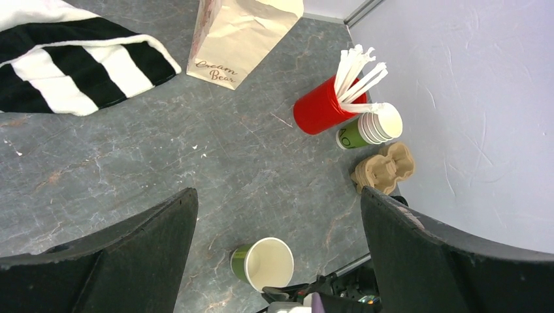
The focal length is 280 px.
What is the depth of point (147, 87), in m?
0.543
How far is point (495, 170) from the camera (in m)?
0.708
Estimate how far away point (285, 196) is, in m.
0.659
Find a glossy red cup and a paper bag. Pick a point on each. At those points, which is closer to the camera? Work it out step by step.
Glossy red cup: at (318, 112), depth ~ 66.0 cm
Paper bag: at (241, 27), depth ~ 46.5 cm
Compare the depths: 46.5 < 66.0
Closer: paper bag
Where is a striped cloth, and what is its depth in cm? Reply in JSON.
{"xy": [80, 63], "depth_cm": 48.7}
